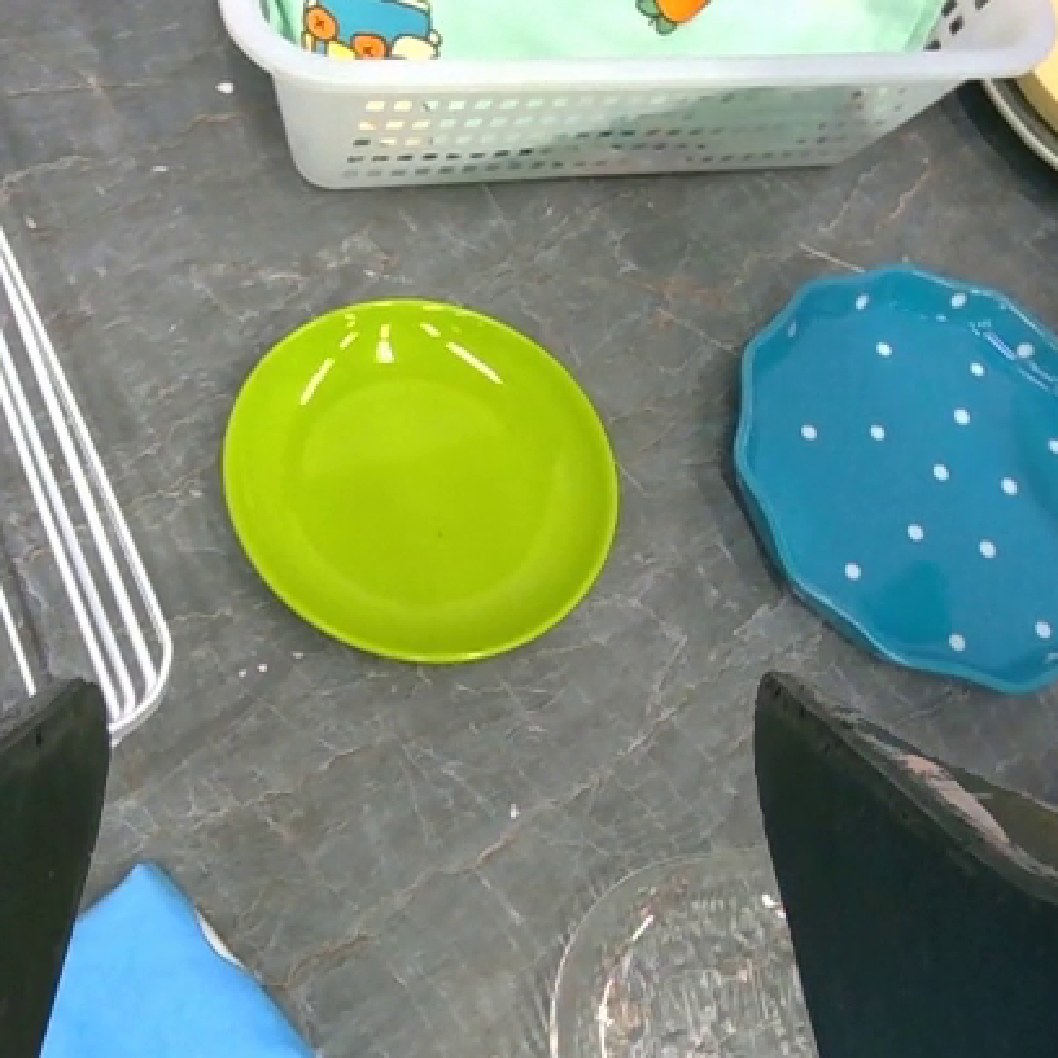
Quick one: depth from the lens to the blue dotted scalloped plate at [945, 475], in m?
0.482m

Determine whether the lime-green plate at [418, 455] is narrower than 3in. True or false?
False

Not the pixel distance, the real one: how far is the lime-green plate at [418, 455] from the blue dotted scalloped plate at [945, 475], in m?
0.231m

